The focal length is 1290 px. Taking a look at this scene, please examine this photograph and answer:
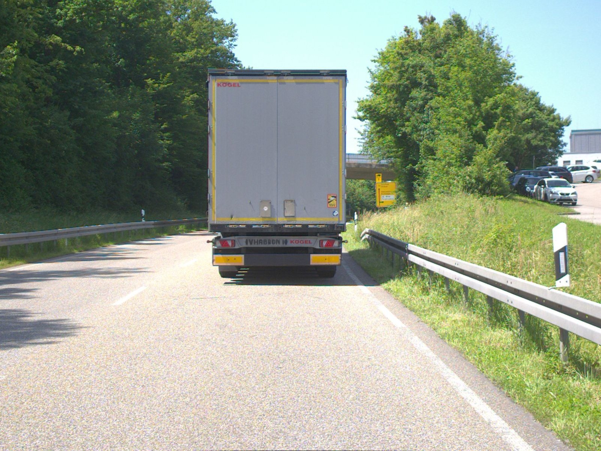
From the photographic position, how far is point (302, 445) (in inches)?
319

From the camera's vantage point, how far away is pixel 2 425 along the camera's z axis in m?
8.77

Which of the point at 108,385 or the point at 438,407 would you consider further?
the point at 108,385

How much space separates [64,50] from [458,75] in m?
22.8

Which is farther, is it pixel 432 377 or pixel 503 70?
pixel 503 70

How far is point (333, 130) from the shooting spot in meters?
23.0

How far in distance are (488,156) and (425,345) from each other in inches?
1859

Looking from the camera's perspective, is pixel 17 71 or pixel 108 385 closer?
pixel 108 385

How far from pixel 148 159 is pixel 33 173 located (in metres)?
26.0

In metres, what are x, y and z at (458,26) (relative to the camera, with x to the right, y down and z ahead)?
(9.04, -11.28, 73.65)

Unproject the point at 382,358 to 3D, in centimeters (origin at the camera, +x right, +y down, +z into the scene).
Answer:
(81, 131, 1277)

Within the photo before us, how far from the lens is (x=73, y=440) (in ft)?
27.4

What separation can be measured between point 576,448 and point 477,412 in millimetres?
1426

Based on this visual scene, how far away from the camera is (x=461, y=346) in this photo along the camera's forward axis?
13.5 metres

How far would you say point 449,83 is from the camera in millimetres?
74949

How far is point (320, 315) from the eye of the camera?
17577 millimetres

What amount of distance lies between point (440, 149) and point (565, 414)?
215 feet

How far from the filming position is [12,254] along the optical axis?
112 ft

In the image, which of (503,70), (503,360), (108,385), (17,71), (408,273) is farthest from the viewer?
(503,70)

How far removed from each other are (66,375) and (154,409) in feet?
7.10

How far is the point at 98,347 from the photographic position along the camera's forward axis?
44.2 ft

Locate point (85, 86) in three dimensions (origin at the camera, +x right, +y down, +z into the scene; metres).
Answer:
(-10.59, -6.80, 63.38)

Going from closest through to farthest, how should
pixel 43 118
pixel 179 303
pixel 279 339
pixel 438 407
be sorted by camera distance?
pixel 438 407, pixel 279 339, pixel 179 303, pixel 43 118
